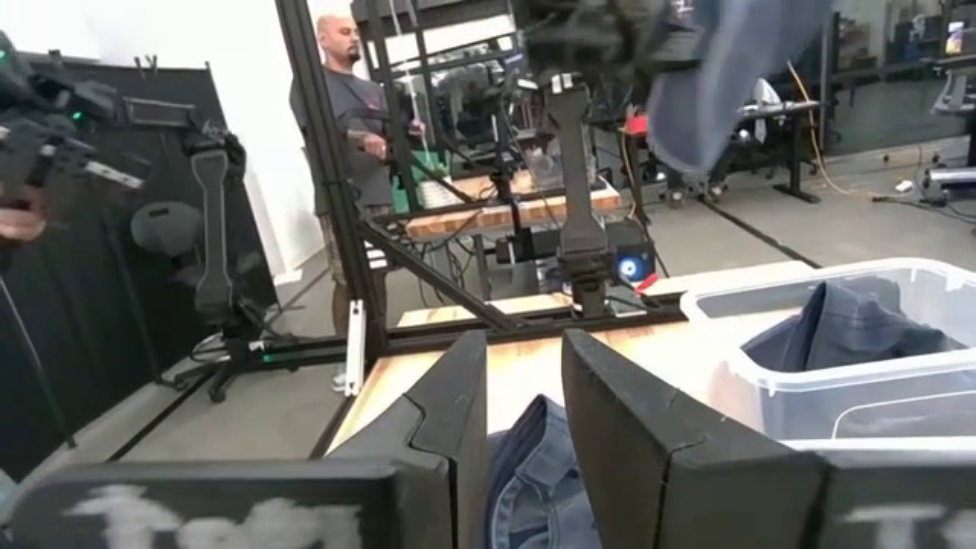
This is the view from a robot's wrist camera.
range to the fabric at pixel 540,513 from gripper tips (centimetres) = 39.9
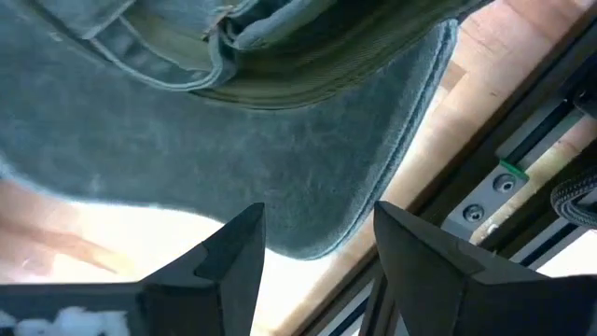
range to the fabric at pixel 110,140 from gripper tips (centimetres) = 11.6
